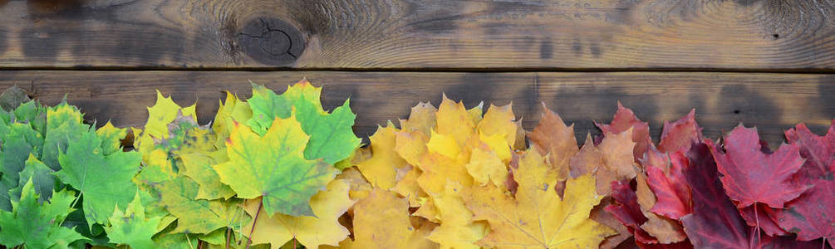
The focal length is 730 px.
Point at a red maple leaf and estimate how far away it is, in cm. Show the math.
Location: (758, 170)
Edges: (708, 142), (800, 193)
Size in pixels = sqrt((800 - 708)^2 + (193 - 142)^2) = 105 px
Actual size ≈ 10.2 cm
Depth = focal length * actual size / size in pixels = 730 * 10.2 / 105 = 70.9 cm
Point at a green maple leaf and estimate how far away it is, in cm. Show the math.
Location: (274, 168)
Edges: (226, 146), (322, 188)
Size in pixels = sqrt((322 - 226)^2 + (188 - 146)^2) = 105 px
Actual size ≈ 11.0 cm
Depth = focal length * actual size / size in pixels = 730 * 11.0 / 105 = 76.5 cm
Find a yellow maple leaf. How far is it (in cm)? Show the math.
Location: (382, 158)
Edges: (378, 187), (389, 122)
Size in pixels = sqrt((389 - 378)^2 + (187 - 122)^2) = 66 px
Actual size ≈ 7.5 cm
Depth = focal length * actual size / size in pixels = 730 * 7.5 / 66 = 83.0 cm
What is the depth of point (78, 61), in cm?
90.7
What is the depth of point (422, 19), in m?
0.901
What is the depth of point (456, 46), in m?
0.897
